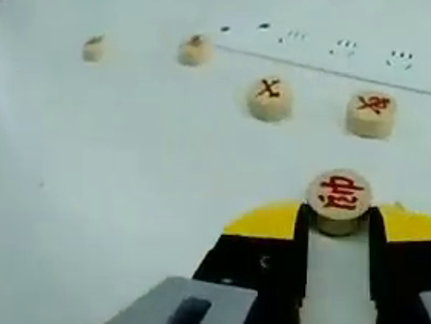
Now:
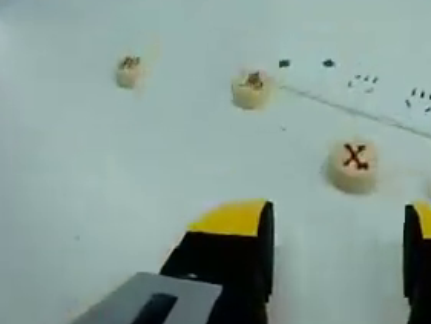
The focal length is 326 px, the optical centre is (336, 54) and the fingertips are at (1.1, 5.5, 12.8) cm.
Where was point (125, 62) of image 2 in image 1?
[90, 41]
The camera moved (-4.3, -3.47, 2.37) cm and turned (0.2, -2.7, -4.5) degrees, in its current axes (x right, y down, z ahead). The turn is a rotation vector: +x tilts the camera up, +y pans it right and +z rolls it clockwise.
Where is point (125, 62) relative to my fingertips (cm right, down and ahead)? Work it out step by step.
Match in image 1: (90, 41)
Lens distortion: too large to triangulate
Depth: about 21.5 cm
Right of the camera: about -16.5 cm
Down from the camera: about 0.6 cm
Offset = (right, down, depth) - fingertips = (-16.5, 0.6, 21.5) - (1.1, 5.5, 12.8) = (-17.6, -4.9, 8.7) cm
Between the fingers? no
